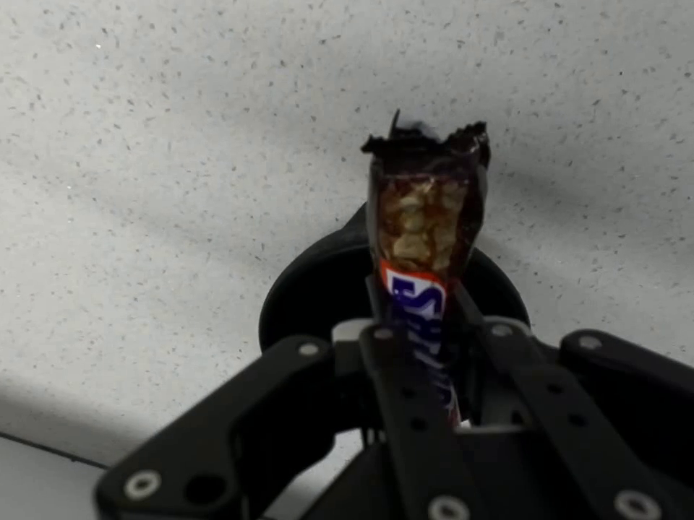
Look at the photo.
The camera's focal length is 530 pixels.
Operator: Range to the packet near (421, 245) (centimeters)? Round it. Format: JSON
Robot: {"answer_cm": 14}
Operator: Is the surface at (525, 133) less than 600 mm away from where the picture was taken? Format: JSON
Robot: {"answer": true}
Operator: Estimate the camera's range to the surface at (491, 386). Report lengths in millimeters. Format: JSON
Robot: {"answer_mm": 119}
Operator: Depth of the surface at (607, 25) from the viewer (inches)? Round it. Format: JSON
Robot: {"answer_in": 8}
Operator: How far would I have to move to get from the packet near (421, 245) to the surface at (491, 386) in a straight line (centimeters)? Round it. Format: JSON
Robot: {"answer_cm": 4}
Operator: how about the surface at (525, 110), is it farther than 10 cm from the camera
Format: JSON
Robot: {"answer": true}
